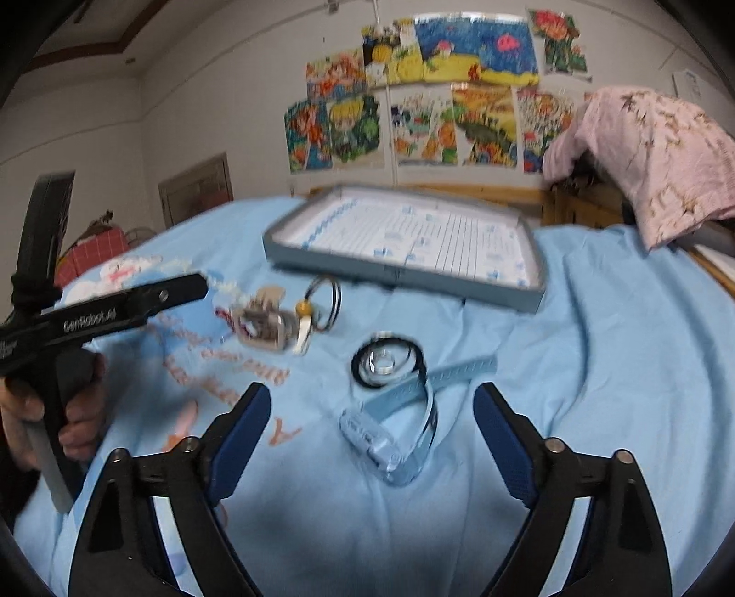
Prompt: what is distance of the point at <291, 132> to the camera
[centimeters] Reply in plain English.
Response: The point at <291, 132> is at a depth of 115.3 centimeters.

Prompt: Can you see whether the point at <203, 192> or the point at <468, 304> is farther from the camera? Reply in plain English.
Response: Looking at the point at <203, 192> and the point at <468, 304>, the one further back is the point at <203, 192>.

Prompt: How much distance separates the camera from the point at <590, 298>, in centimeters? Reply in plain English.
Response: The distance between the lens and the point at <590, 298> is 21.7 centimeters.

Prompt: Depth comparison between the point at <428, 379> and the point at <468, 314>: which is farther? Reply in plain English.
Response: In terms of distance to the camera, between the point at <428, 379> and the point at <468, 314> the larger belongs to the point at <468, 314>.

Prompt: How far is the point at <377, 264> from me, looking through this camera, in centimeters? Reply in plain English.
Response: The estimated depth of the point at <377, 264> from the camera is 29.1 centimeters.

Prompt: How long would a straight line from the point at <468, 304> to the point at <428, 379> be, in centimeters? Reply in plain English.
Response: The point at <468, 304> and the point at <428, 379> sit about 13.4 centimeters from each other.

